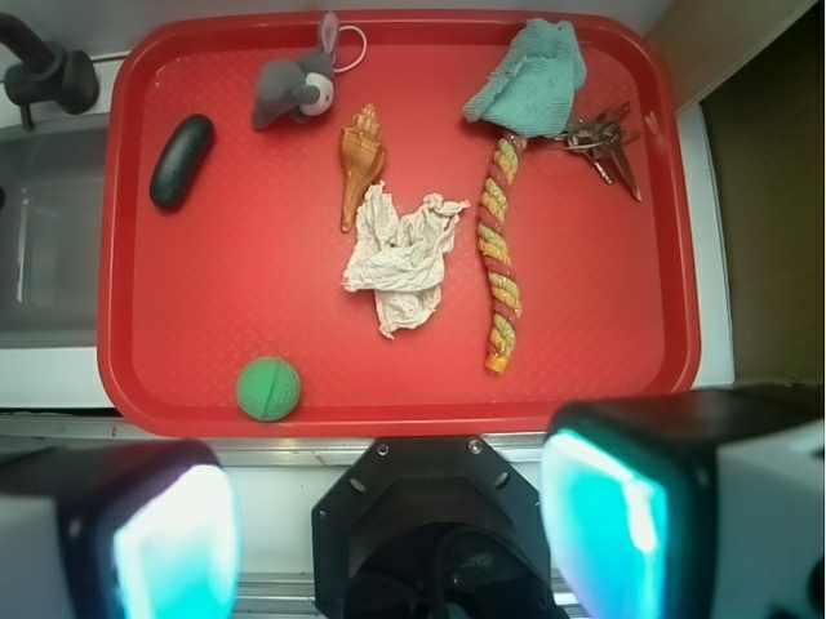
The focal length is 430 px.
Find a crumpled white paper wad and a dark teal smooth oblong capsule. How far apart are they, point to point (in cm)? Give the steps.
Crumpled white paper wad: at (403, 255), depth ≈ 29.6 cm
Dark teal smooth oblong capsule: at (182, 160), depth ≈ 30.8 cm
Difference across the image ≈ 17.9 cm
Depth difference = 30.8 - 29.6 = 1.2 cm
Straight-line distance = √(difference across the image² + depth difference²) = √(17.9² + 1.2²) = 17.9 cm
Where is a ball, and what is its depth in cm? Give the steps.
Position in the image: (269, 388)
Edge pixels: (236, 390), (301, 390)
Size in the image = 301 - 236 = 65 px
True size ≈ 4.2 cm
Depth = focal length · true size / size in the image = 430 · 4.2 / 65 = 27.8 cm
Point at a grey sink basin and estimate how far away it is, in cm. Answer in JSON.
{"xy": [45, 246], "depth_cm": 31.9}
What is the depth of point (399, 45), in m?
0.33
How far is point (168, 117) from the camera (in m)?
0.33
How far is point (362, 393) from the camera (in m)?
0.30
